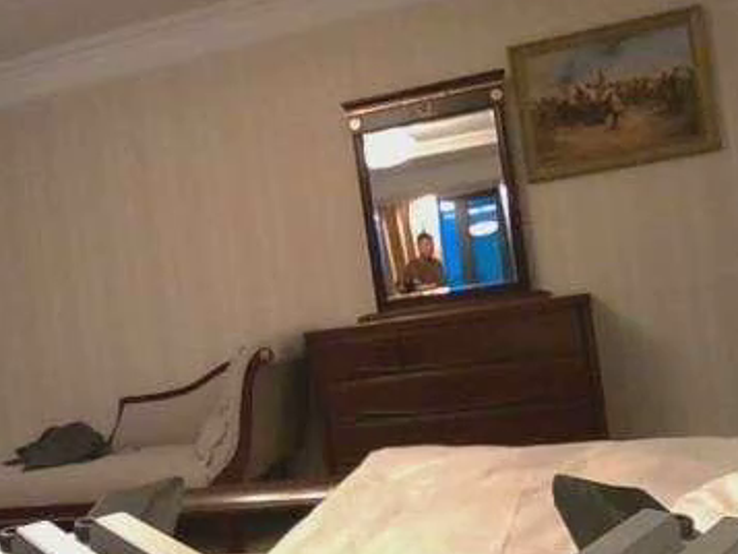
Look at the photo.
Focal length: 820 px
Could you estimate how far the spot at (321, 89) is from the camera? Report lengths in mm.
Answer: 3731
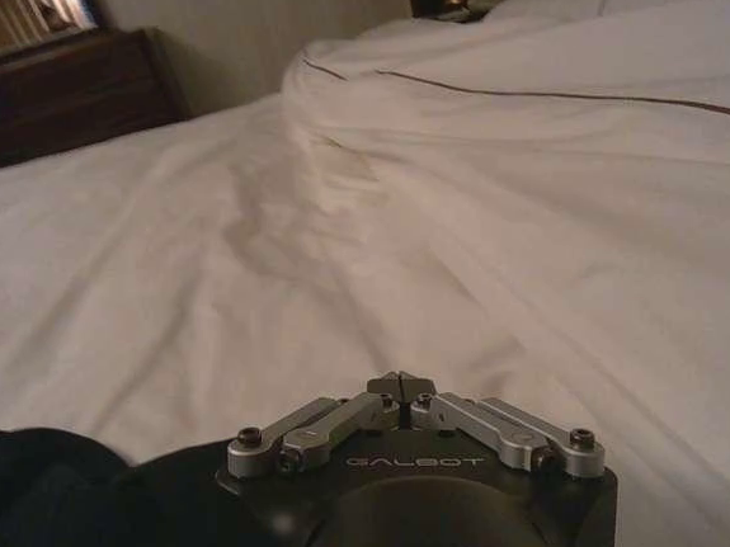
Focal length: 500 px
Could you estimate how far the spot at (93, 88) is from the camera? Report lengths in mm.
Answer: 2465
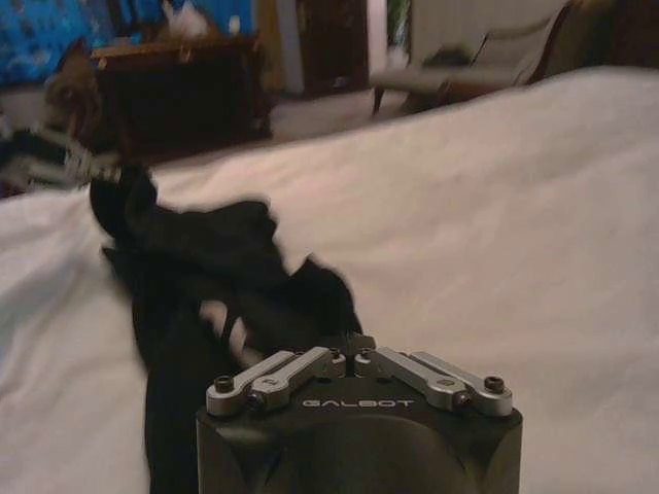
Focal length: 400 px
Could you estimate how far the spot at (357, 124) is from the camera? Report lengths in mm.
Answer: 3494
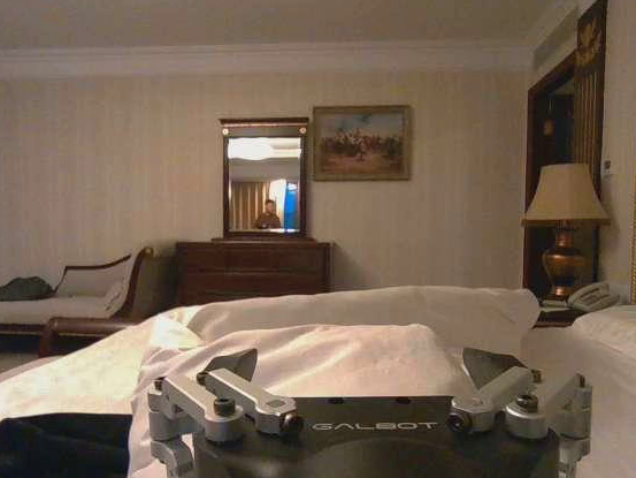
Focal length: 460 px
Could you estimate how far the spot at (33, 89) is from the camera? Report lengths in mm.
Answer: 3850
